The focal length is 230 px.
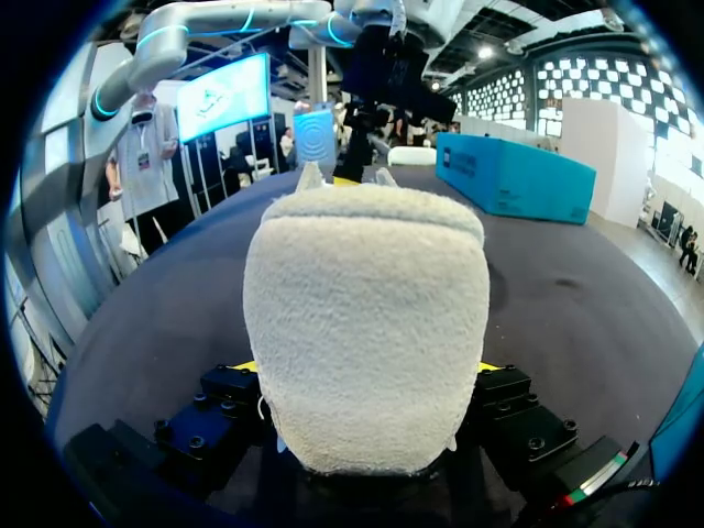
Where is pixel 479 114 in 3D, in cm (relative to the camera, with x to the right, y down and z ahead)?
(334.6, -465.6, 520.7)

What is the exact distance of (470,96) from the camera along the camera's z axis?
5.187 m

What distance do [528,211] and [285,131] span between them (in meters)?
5.085

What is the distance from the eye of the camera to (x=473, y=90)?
16.351ft

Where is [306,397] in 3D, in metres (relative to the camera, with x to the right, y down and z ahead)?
(-0.016, 0.033, 0.052)

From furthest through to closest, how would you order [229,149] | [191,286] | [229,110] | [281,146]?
[281,146] > [229,149] > [229,110] > [191,286]

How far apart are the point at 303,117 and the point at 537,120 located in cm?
593.7

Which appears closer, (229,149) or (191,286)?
(191,286)

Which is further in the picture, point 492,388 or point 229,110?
point 229,110

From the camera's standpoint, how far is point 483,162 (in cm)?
35.5

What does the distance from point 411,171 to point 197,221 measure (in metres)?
0.658

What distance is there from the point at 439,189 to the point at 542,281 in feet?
1.202

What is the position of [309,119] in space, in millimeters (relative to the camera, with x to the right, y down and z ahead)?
(-781, -2040, 2586)

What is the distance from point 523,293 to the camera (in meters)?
0.189

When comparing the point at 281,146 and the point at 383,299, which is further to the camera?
the point at 281,146

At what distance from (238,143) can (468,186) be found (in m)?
4.253

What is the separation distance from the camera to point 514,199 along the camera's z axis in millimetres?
342

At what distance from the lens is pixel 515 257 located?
0.797 ft

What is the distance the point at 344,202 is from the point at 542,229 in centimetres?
41.9

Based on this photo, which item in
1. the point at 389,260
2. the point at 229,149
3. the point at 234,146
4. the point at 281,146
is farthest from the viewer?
the point at 281,146

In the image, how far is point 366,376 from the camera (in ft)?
0.164

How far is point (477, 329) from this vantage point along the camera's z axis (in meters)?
0.054

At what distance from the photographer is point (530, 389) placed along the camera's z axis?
0.108 m
